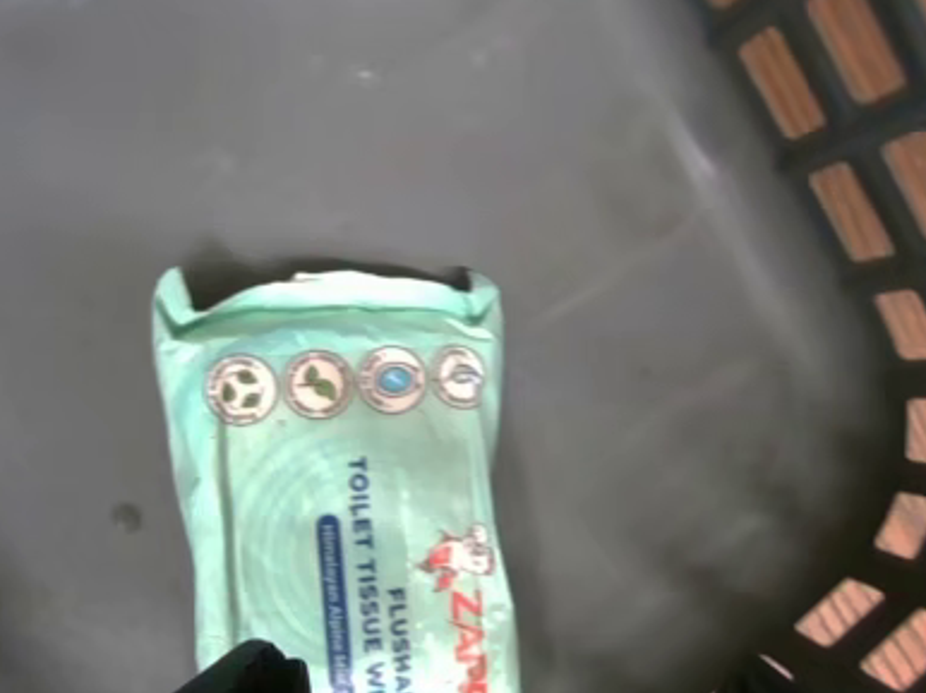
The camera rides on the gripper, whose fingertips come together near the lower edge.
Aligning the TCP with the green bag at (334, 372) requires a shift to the left.
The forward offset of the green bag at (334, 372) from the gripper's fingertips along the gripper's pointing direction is 8 centimeters.
